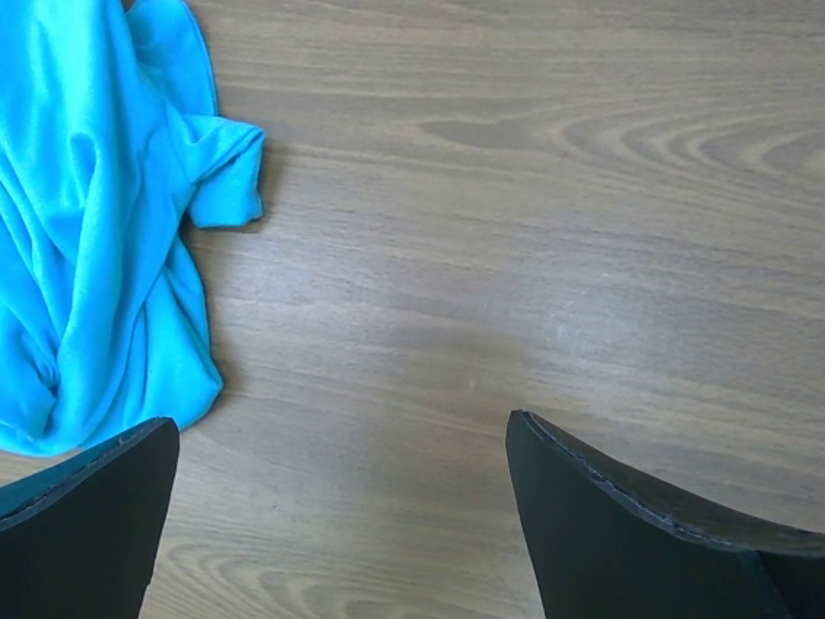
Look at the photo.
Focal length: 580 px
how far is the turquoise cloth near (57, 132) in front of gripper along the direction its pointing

about 13 cm

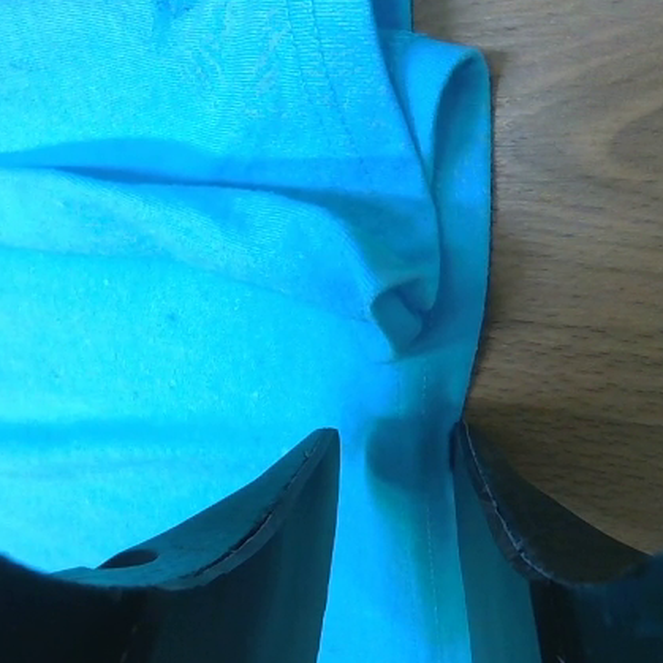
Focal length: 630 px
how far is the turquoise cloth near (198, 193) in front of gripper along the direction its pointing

about 4 cm

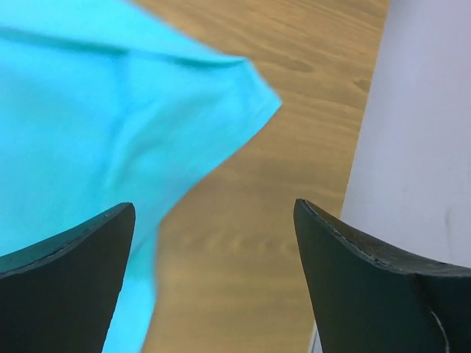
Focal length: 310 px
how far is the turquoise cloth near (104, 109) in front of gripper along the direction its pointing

about 8 cm

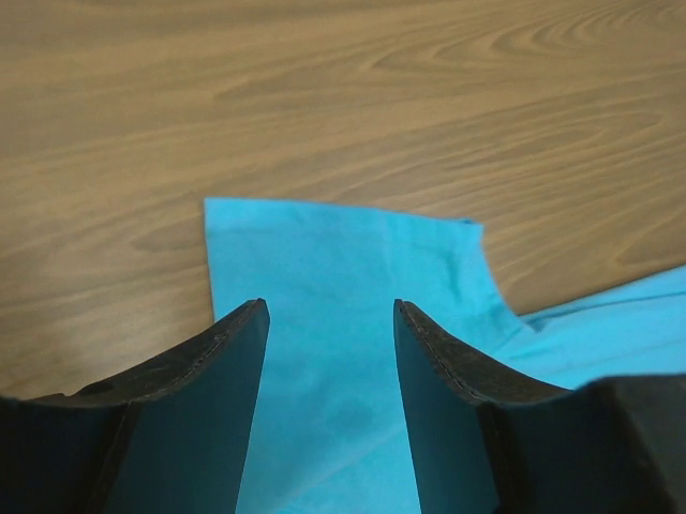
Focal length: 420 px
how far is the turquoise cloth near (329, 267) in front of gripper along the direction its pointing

about 7 cm

